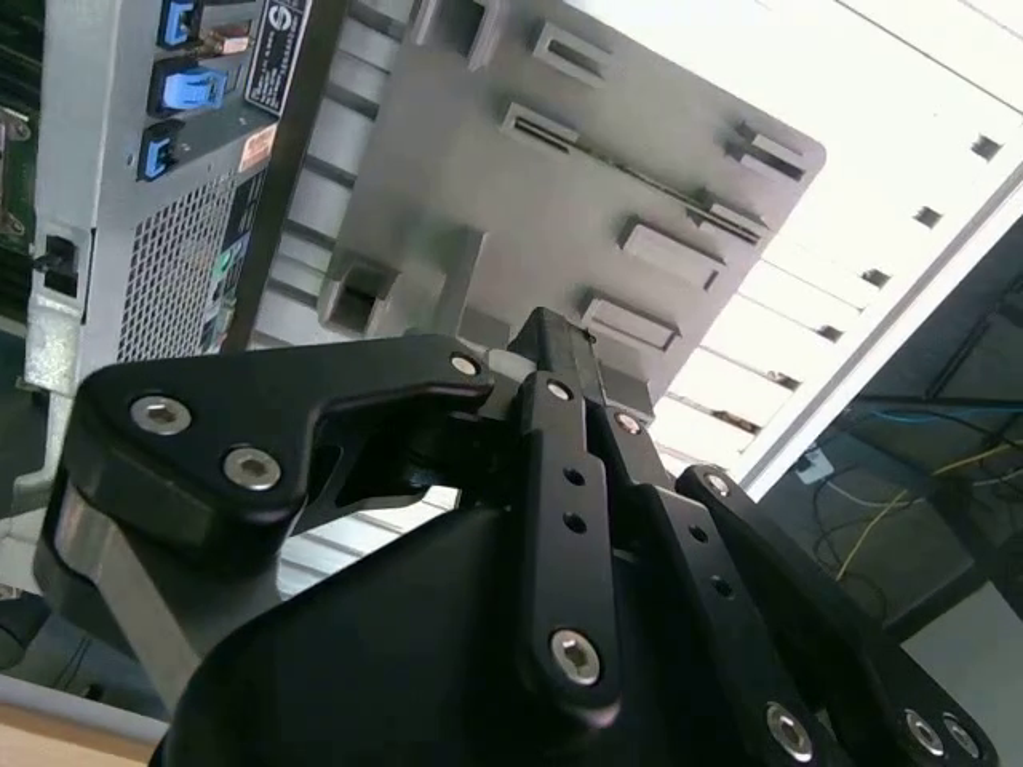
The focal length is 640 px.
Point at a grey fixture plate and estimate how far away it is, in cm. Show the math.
Position in the image: (449, 174)
Edge pixels: (373, 135), (750, 267)
Span in pixels = √((750 − 373)² + (267 − 135)²) = 399 px
Real span ≈ 21.5 cm
Depth = focal length × real span / span in pixels = 640 × 21.5 / 399 = 34.5 cm
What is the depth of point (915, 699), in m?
0.09
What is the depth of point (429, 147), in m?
0.33
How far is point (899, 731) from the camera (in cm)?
8.0
